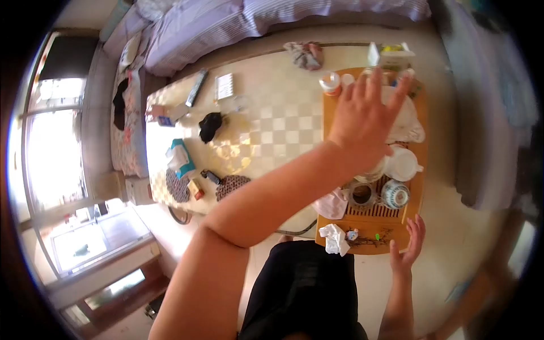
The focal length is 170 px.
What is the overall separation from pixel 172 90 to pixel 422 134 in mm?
1087

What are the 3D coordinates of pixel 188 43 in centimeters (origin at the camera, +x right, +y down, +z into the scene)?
(-61.1, -82.5, 84.0)

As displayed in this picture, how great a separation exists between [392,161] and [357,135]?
0.237 meters

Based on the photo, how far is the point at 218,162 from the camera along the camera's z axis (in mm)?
688

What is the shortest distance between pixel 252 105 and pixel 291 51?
24.4 cm

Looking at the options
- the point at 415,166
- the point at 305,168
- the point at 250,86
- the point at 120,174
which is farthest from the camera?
the point at 120,174

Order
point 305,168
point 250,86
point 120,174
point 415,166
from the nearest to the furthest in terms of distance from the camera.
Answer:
point 305,168 < point 415,166 < point 250,86 < point 120,174

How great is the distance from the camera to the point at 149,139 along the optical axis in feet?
2.816

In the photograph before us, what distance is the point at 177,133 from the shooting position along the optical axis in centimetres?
75.8

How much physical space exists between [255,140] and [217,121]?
0.545 feet

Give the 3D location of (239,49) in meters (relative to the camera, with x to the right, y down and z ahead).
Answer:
(-0.287, -0.845, 1.033)

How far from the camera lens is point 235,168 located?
2.177ft

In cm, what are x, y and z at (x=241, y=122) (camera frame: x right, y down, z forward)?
(-14.1, -16.0, 62.6)

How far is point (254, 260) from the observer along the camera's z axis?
1265mm

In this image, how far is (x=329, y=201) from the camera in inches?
19.26

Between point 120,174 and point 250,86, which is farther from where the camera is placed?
point 120,174

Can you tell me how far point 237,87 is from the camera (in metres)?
0.606

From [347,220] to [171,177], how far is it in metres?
0.858

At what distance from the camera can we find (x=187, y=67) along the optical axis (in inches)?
44.84

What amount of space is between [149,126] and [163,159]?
266 mm

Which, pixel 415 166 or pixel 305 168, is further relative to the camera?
pixel 415 166

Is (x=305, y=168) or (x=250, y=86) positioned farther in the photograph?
(x=250, y=86)

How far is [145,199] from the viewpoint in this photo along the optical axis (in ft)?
3.977
